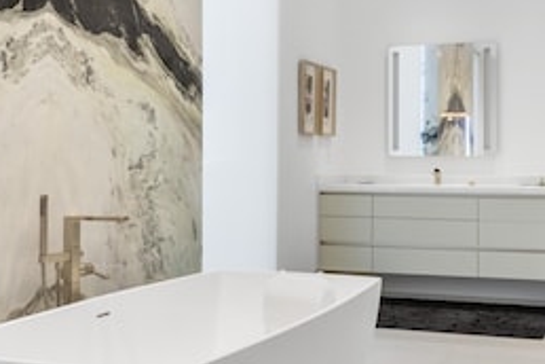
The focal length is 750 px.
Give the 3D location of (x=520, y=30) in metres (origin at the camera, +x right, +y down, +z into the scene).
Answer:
(1.98, -1.21, 5.74)

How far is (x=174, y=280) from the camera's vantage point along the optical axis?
3470 mm

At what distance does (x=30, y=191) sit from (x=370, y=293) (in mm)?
1378

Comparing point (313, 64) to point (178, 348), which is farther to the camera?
point (313, 64)

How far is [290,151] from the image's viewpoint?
5.46 metres

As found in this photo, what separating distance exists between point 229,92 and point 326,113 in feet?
4.88

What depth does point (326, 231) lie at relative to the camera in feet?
19.1

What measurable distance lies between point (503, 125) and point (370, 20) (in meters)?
1.45

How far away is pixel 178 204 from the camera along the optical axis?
3896 millimetres

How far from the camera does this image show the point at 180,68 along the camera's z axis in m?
3.90

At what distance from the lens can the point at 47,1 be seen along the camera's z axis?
3094mm

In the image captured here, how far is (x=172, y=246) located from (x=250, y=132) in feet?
4.21

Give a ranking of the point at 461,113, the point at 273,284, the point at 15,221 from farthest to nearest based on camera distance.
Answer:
the point at 461,113 → the point at 273,284 → the point at 15,221

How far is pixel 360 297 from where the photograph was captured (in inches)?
112

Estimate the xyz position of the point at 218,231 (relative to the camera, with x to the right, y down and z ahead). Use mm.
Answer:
(-299, 291, 4503)

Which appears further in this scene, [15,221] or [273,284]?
[273,284]

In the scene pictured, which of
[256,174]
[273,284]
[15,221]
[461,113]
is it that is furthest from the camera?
[461,113]

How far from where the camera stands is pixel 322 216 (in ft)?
19.1

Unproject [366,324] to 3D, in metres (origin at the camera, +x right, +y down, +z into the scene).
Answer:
(0.38, 0.57, 2.98)

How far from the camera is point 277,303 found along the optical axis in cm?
348

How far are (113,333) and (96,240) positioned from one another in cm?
52

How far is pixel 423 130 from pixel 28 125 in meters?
3.73

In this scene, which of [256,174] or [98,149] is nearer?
[98,149]
